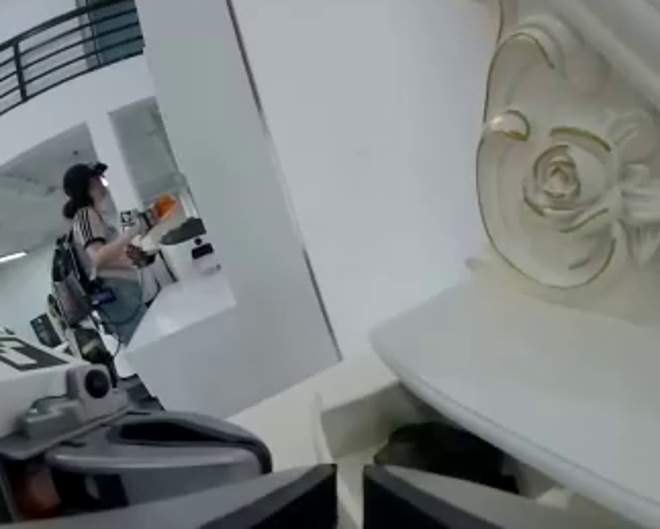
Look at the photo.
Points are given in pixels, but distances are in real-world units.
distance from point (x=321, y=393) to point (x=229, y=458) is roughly 25.3 centimetres
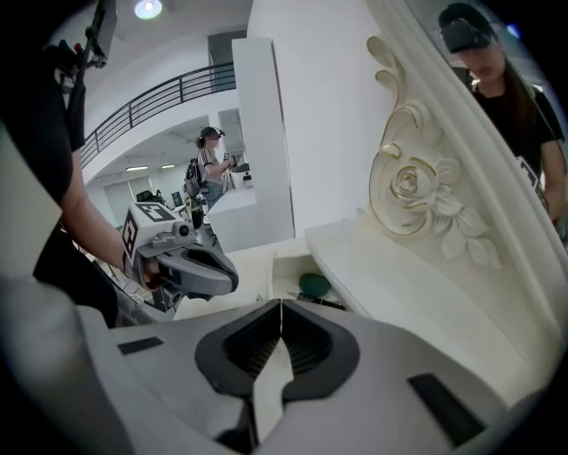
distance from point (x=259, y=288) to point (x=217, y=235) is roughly 81.1 centimetres
